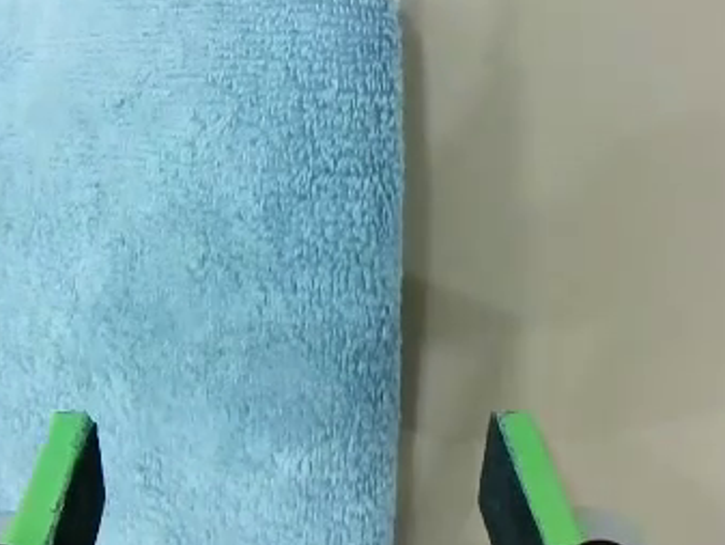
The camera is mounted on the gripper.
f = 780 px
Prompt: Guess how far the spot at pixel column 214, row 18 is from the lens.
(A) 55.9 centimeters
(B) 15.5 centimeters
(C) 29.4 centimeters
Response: B

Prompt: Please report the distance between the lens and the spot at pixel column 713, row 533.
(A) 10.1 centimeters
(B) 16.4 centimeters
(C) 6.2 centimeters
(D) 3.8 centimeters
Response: B

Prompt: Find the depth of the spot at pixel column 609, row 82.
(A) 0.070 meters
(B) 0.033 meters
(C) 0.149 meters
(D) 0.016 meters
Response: C

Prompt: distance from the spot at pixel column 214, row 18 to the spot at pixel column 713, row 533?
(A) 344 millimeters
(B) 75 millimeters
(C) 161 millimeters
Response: C

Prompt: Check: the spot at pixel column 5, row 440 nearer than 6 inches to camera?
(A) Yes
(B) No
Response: B

